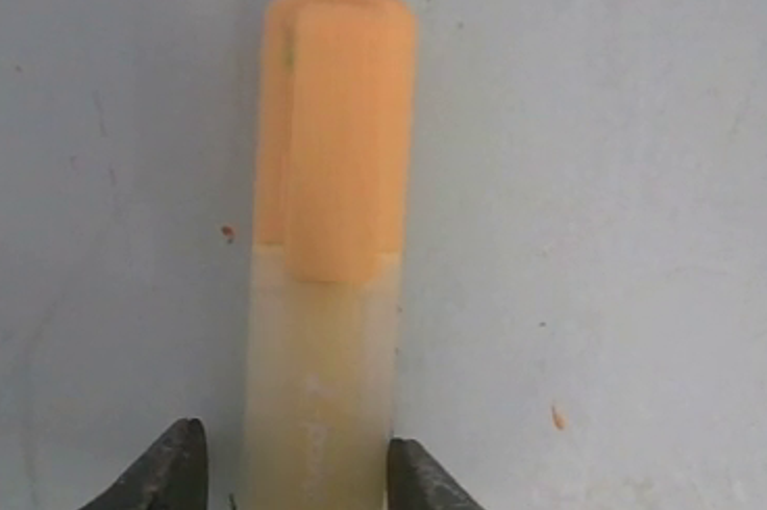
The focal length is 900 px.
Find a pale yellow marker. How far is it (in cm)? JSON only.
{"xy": [336, 61], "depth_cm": 12.9}
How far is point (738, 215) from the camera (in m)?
0.152
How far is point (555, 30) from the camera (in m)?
0.146
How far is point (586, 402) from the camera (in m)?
0.154
